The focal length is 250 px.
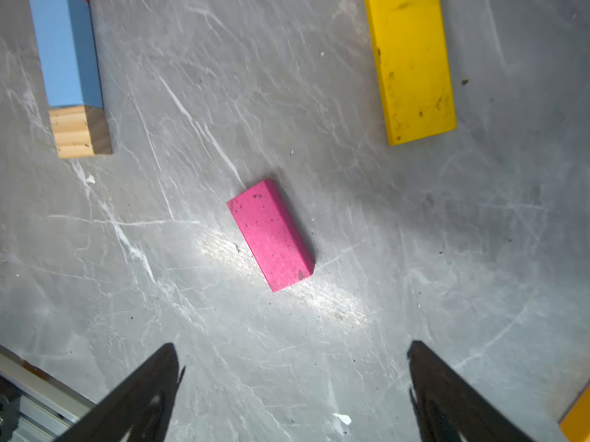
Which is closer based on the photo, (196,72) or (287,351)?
(196,72)

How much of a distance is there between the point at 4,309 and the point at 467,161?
39.6 centimetres

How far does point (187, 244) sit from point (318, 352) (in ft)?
0.38

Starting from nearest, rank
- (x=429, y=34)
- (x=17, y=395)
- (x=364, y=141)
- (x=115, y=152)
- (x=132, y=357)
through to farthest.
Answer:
(x=429, y=34) → (x=364, y=141) → (x=115, y=152) → (x=132, y=357) → (x=17, y=395)

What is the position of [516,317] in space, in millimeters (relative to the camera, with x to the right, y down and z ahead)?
(128, 52, 145)

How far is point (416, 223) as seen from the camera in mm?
144

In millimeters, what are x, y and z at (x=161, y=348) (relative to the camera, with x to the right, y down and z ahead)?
(-47, 42, 89)

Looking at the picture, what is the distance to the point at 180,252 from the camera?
181 millimetres

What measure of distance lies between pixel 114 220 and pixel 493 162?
0.818 feet

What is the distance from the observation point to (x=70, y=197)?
191mm

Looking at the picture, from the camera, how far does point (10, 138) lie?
7.49 inches

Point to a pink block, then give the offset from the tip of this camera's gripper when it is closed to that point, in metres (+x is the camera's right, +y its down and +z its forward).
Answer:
(271, 235), offset (-0.014, -0.041, 0.052)

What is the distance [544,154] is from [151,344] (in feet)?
0.94

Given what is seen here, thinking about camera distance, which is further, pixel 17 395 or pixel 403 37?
pixel 17 395

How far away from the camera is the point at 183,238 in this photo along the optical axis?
0.18 meters

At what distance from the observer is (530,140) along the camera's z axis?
12.5 cm

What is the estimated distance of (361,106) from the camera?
0.14 meters

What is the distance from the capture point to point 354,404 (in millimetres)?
179
